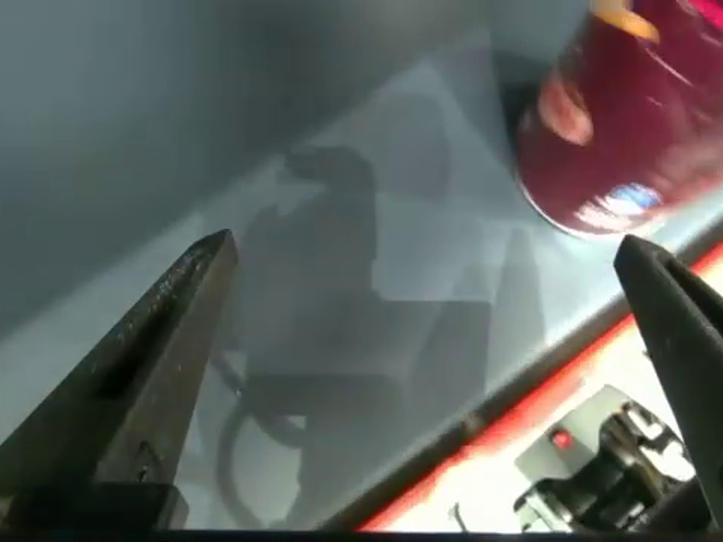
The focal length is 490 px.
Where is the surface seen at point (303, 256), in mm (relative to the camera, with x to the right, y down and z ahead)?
(-22, -5, 192)

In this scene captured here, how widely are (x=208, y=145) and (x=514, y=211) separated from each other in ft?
0.406

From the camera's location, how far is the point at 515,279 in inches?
7.22

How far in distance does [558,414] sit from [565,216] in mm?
72

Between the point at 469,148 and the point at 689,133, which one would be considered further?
the point at 469,148

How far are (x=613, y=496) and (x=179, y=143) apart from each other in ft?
0.689

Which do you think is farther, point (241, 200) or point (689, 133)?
point (241, 200)

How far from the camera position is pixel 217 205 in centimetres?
19.7

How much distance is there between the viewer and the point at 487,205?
188 mm

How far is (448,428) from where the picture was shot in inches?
6.95

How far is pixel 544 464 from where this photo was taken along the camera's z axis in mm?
170

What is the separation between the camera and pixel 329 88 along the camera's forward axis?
19.7 centimetres

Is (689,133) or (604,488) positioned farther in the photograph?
(604,488)

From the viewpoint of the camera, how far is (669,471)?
6.59 inches

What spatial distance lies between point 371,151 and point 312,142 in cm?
2.4

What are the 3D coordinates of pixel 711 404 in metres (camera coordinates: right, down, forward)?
(0.064, 0.024, 0.085)

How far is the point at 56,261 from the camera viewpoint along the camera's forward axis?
198 millimetres

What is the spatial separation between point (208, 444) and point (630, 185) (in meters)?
0.166

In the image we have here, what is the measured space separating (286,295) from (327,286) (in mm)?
16

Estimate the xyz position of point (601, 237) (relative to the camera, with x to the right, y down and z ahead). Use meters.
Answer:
(0.091, -0.013, 0.181)

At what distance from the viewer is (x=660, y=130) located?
4.31 inches
